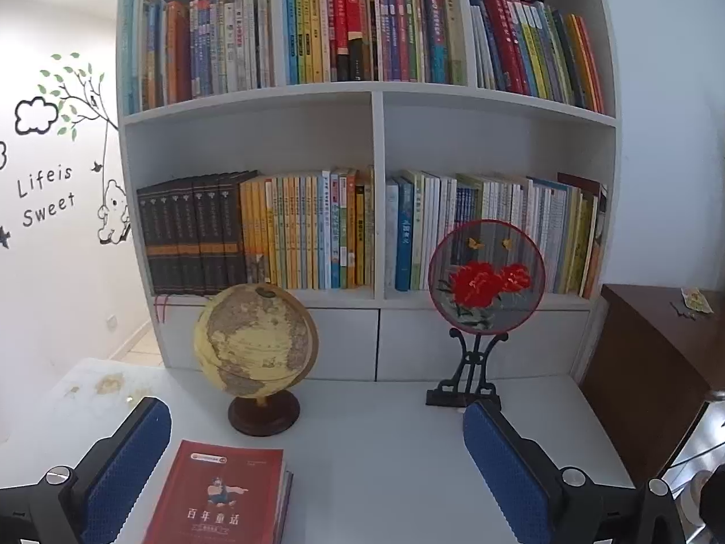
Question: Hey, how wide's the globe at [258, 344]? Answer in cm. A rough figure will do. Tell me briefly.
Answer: That'd be about 19 cm.

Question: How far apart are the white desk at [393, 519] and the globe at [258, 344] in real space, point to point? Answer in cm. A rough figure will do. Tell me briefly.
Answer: About 33 cm, straight-line.

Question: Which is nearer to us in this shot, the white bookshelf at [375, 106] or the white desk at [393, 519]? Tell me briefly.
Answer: Looks like the white desk.

